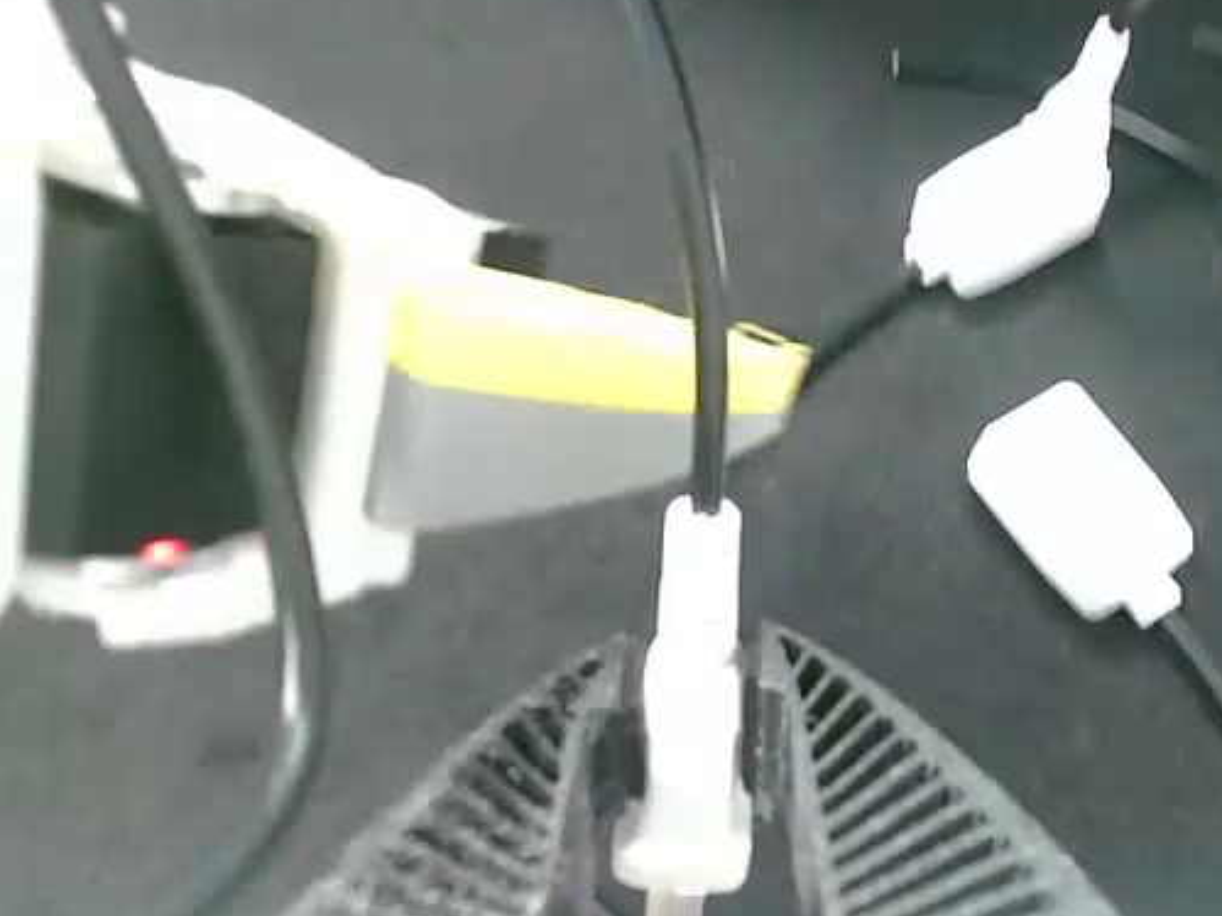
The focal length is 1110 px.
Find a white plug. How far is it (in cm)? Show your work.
Location: (1022, 199)
Endpoints: (1002, 132), (1094, 231)
Span in pixels = √((1094 − 1002)² + (231 − 132)²) = 135 px
Physical span ≈ 3.7 cm
Distance = focal length × physical span / span in pixels = 1110 × 3.7 / 135 = 30.4 cm
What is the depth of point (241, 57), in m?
0.353
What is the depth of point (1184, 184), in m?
0.324
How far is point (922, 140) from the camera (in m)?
0.333
